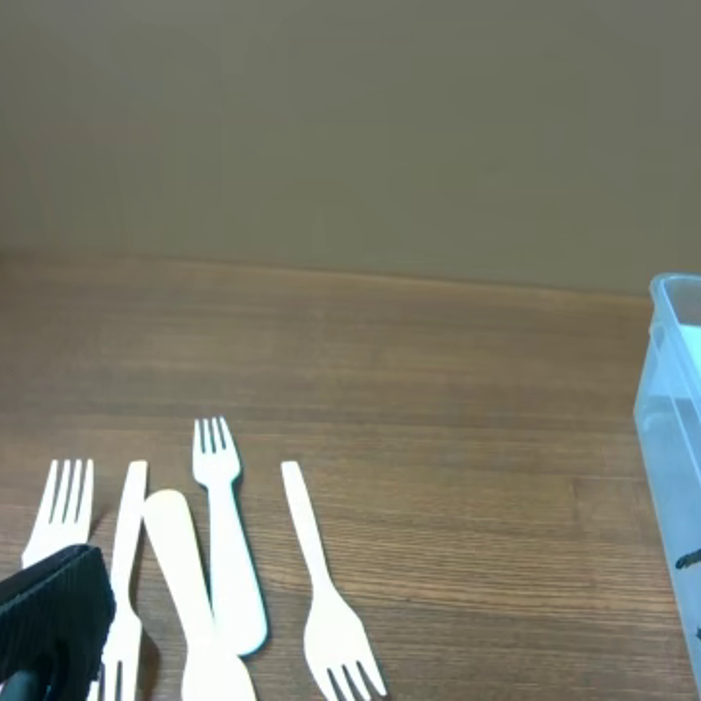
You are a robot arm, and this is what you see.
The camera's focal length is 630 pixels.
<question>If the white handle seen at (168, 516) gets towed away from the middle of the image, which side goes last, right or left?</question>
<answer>Right</answer>
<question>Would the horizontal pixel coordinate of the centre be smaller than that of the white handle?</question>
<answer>No</answer>
